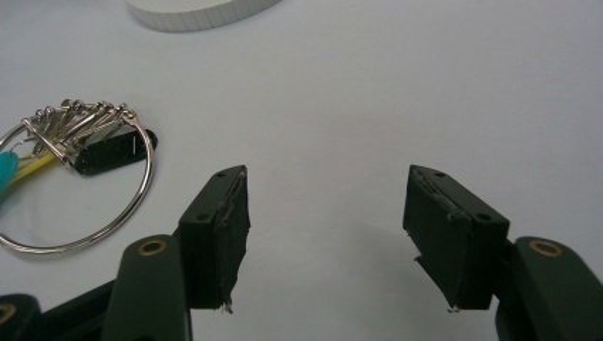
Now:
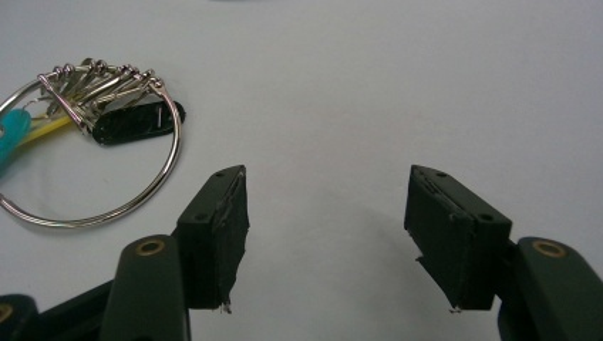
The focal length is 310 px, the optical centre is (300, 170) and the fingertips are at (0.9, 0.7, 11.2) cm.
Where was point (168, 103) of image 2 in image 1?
[140, 131]
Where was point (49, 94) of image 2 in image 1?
[33, 135]
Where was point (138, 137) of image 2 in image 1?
[116, 165]
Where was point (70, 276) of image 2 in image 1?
[61, 295]
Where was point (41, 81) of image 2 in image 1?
[25, 124]
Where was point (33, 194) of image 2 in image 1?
[24, 226]
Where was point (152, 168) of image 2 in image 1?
[129, 191]
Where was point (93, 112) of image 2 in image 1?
[74, 148]
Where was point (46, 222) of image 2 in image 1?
[37, 250]
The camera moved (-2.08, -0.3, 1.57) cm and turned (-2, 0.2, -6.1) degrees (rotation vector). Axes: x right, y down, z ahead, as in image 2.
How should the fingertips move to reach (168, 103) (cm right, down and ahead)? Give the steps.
Match in image 1: (140, 131)
Lens distortion: small
Without the rotation = (140, 131) rotated by (2, -0.2, 6.1) degrees = (143, 103)
Disparity in x = 143 − 168 = -25 px
Pixels from centre = 143 − 300 = -157 px
Depth = (focal length × move right − pixels from centre × move ahead) / disparity = (310 × (-2.08) − (-157) × 1.57) / (-25) = (-644.8 − (-246.49)) / (-25) = -398.31 / (-25) = 15.9 cm
Right of the camera = (x − centre x) × depth / focal length = (168 − 300) × 15.9 / 310 = -6.8 cm
Down from the camera = (y − centre y) × depth / focal length = (103 − 170) × 15.9 / 310 = -3.4 cm
Offset = (right, down, depth) − fingertips = (-6.8, -3.4, 15.9) − (0.9, 0.7, 11.2) = (-7.7, -4.1, 4.7) cm
If I closed now, would that point be between the fingertips? no
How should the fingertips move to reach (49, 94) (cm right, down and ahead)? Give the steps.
Match in image 1: (33, 135)
Lens distortion: small
Without the rotation = (33, 135) rotated by (2, -0.2, 6.1) degrees = (35, 95)
Disparity in x = 35 − 49 = -14 px
Pixels from centre = 35 − 300 = -265 px
Depth = (focal length × move right − pixels from centre × move ahead) / disparity = (310 × (-2.08) − (-265) × 1.57) / (-14) = (-644.8 − (-416.05)) / (-14) = -228.75 / (-14) = 16.3 cm
Right of the camera ≈ -13.4 cm
Down from the camera ≈ -4.1 cm
Offset = (right, down, depth) − fingertips = (-13.4, -4.1, 16.3) − (0.9, 0.7, 11.2) = (-14.3, -4.8, 5.1) cm
If I closed now, would that point be between the fingertips? no
